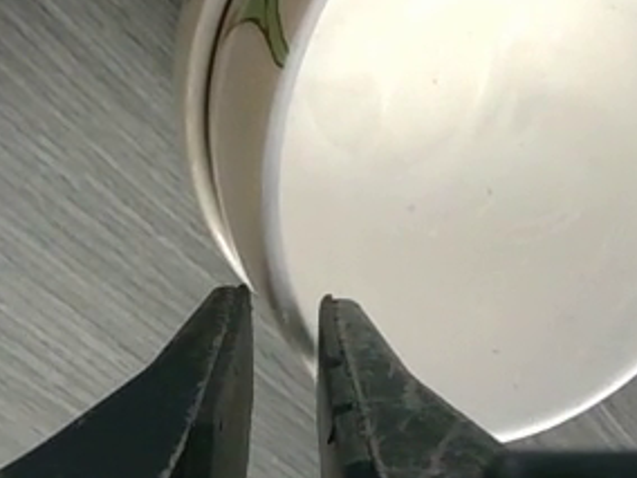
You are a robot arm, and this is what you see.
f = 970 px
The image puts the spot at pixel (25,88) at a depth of 21.7 cm.
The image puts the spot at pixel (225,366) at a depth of 10.9 cm.
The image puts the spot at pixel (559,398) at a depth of 19.2 cm.
